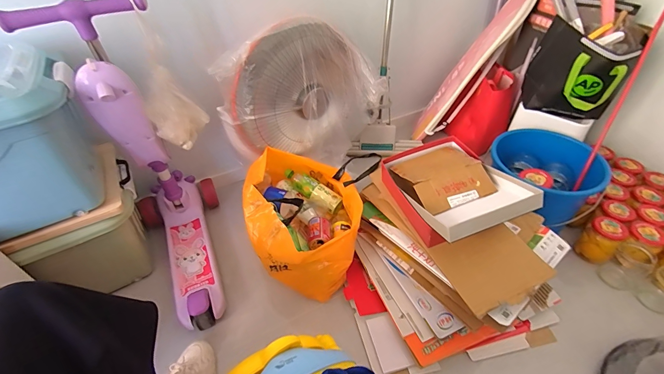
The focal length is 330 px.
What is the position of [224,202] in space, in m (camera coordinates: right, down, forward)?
(-0.406, 0.059, 1.234)

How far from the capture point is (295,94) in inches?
36.04

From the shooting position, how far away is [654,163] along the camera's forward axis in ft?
3.407

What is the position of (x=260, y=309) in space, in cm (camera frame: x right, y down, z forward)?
(-19.2, 33.1, 87.5)

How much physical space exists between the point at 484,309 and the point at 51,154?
0.908m

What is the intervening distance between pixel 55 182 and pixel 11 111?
0.548ft

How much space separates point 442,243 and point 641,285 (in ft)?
1.838

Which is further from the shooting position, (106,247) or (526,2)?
(526,2)

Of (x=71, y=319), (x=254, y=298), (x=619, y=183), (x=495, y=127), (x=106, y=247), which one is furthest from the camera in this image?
(x=495, y=127)

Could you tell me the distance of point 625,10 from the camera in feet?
2.997

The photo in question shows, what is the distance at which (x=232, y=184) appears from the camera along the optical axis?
122.8 cm

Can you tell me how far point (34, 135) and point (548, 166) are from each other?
49.63 inches

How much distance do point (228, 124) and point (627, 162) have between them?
129.0 centimetres

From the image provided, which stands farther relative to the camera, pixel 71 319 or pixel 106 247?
pixel 106 247

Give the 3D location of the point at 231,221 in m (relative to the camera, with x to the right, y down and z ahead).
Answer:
(-0.383, 0.133, 1.240)

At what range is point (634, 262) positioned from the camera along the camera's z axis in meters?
0.828

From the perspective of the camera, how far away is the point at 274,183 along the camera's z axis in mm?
1022

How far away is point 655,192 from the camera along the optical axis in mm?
974

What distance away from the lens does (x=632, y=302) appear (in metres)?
0.912

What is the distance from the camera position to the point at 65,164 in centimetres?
65.0

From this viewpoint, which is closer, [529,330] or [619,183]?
[529,330]

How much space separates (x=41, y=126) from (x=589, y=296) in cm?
145.0

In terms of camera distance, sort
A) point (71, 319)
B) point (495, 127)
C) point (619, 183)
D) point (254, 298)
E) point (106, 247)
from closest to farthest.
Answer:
point (71, 319) < point (106, 247) < point (254, 298) < point (619, 183) < point (495, 127)
